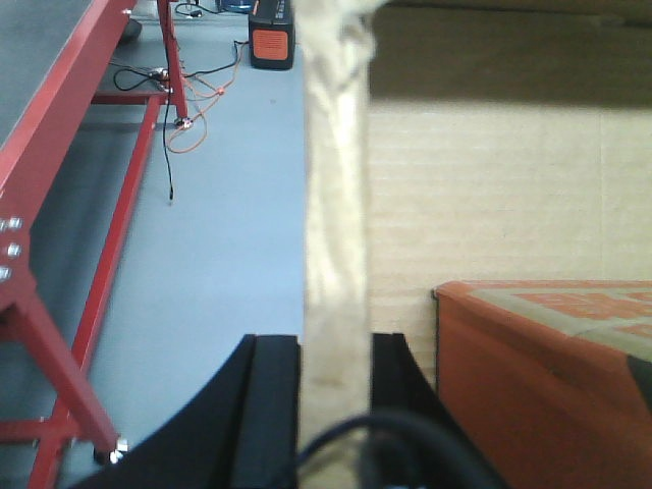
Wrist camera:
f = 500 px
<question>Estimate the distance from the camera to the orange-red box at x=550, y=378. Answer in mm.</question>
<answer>189 millimeters</answer>
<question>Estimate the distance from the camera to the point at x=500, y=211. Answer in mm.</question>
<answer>265 millimeters</answer>
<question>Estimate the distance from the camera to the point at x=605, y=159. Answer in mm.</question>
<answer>275 millimeters</answer>
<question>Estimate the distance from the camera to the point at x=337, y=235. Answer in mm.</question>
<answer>87 millimeters</answer>
